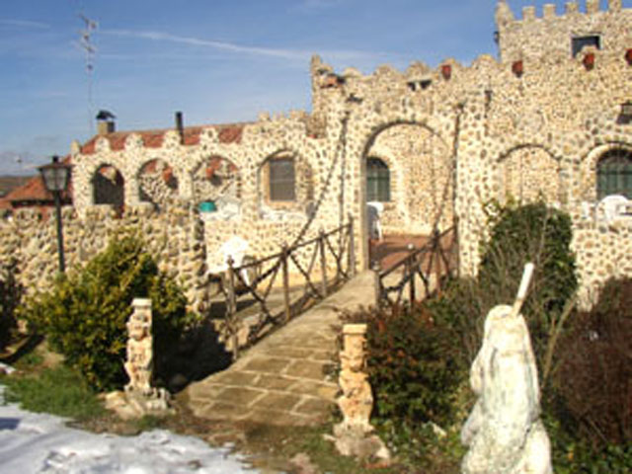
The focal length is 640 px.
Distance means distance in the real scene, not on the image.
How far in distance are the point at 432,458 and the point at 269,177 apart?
1597 cm

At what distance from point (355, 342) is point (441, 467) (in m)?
1.23

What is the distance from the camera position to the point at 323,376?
23.5 ft

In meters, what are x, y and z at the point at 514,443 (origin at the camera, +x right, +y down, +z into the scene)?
(0.96, 1.00, 3.08)

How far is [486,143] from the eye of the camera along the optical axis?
35.9 feet

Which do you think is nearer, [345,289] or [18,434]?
[18,434]

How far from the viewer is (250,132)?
14.9 m

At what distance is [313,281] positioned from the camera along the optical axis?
12.7m

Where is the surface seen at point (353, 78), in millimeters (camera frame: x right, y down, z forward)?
(1269, -5433, 21844)

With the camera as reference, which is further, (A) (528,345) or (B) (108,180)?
(B) (108,180)

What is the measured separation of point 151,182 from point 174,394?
1585 centimetres

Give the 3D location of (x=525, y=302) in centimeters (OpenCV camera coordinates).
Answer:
(234, 73, 709)

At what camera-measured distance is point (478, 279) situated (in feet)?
27.5

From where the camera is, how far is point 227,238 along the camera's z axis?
1558cm

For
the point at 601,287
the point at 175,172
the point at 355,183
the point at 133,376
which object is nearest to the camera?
the point at 133,376

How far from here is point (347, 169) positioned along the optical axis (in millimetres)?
12992

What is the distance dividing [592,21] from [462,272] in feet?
50.0

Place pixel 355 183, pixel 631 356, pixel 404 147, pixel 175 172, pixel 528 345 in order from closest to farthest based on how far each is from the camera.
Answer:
pixel 528 345 < pixel 631 356 < pixel 355 183 < pixel 175 172 < pixel 404 147

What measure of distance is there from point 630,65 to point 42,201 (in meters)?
19.4

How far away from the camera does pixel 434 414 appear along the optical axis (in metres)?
5.95

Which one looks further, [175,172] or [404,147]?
[404,147]

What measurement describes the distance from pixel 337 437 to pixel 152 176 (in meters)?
17.9

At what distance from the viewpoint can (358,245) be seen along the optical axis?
12.7 metres
